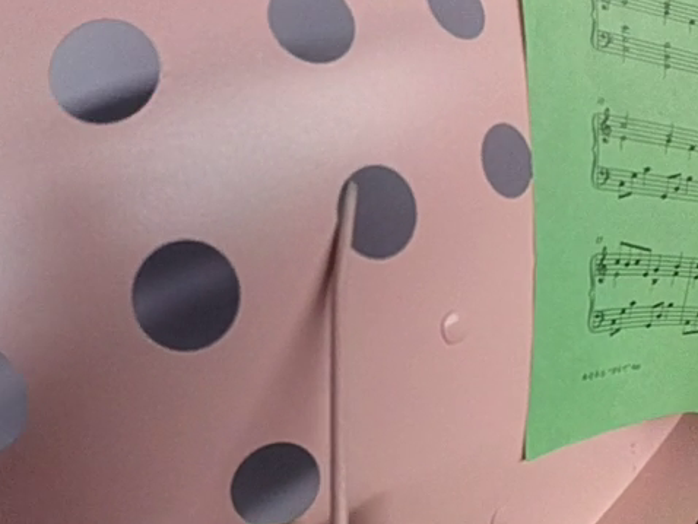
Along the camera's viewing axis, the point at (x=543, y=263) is 0.130 m out.
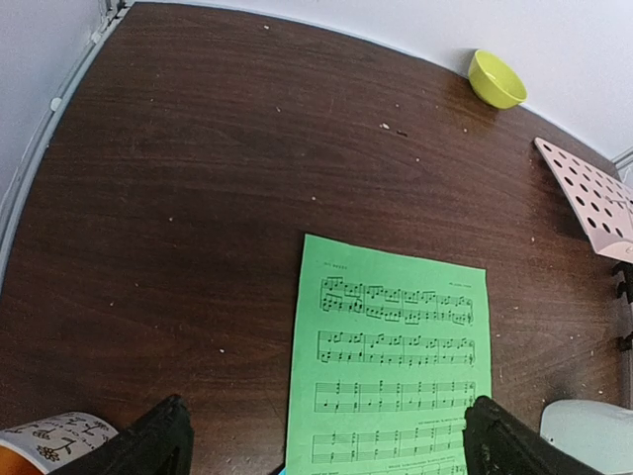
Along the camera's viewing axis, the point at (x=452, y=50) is 0.462 m out.
